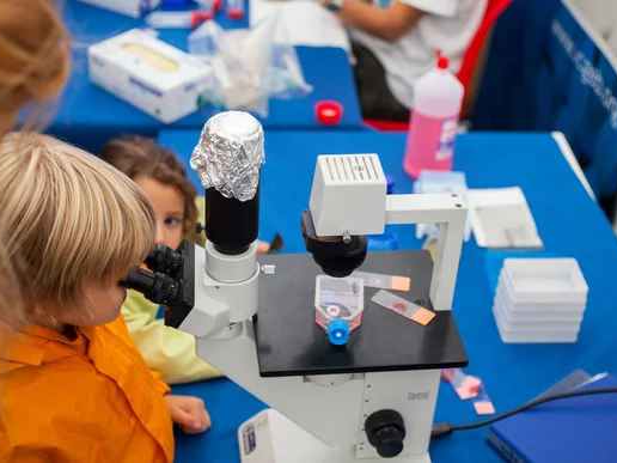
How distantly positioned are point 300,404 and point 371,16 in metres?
1.89

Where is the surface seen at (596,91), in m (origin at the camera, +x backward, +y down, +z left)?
(-2.47, -0.47, -0.97)

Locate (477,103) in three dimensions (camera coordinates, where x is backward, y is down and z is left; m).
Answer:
(-3.42, -0.60, -0.79)

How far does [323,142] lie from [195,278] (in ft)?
3.54

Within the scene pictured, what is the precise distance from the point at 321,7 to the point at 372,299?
189 cm

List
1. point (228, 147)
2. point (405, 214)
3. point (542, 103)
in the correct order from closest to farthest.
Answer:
point (228, 147) → point (405, 214) → point (542, 103)

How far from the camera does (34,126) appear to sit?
703mm

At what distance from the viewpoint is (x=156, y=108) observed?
196 cm

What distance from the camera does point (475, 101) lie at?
136 inches

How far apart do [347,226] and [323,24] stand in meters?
1.87

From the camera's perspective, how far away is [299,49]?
94.0 inches

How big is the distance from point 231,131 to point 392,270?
16.9 inches

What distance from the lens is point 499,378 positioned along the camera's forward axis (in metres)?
1.33

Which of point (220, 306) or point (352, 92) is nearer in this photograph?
point (220, 306)

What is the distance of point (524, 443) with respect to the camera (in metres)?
1.18

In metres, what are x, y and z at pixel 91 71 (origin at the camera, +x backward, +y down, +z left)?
(-2.06, -0.45, 0.61)

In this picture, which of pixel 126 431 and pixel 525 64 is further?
pixel 525 64

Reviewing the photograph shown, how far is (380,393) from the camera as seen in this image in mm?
1016

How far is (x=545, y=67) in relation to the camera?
9.51 feet

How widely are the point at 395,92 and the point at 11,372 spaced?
1.96 metres

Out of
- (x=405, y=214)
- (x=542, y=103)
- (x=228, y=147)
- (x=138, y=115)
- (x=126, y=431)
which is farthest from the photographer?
(x=542, y=103)

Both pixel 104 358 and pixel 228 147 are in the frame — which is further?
pixel 104 358

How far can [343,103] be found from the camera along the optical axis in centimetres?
212
